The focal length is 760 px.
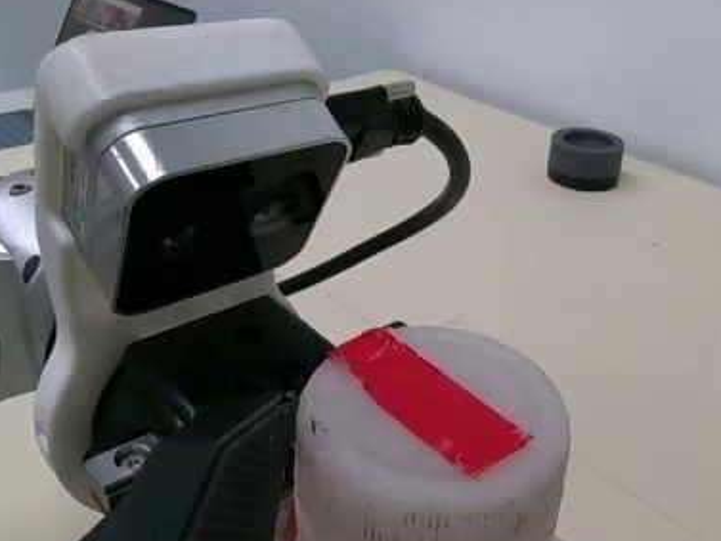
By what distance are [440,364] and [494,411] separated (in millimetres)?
13

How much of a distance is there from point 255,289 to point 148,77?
0.063m

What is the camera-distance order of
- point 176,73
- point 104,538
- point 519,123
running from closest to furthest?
point 104,538, point 176,73, point 519,123

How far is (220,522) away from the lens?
2.92 inches

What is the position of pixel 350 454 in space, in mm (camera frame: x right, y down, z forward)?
(-1, 26, 105)

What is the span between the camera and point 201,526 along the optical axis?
0.069 metres

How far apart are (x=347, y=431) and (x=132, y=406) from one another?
7.8cm

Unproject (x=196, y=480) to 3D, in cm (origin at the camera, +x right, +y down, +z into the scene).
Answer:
(-1.6, 2.1, 7.4)

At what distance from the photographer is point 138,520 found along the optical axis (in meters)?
0.069

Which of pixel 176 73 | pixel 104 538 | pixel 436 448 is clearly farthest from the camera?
pixel 176 73

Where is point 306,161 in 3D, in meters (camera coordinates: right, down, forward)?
(-0.009, -0.019, 0.141)

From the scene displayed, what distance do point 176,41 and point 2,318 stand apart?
11.7cm

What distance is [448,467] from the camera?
103 mm

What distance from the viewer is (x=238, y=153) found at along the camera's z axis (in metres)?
0.130

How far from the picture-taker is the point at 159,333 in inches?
6.79

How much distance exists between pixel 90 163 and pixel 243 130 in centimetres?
2.5

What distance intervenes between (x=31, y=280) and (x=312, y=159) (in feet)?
0.342

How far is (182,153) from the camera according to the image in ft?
0.414

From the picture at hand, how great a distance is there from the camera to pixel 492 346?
125mm

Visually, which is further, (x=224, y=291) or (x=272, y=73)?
(x=224, y=291)

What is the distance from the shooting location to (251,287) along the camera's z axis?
7.03 inches

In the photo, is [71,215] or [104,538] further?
[71,215]

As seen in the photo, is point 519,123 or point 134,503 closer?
point 134,503
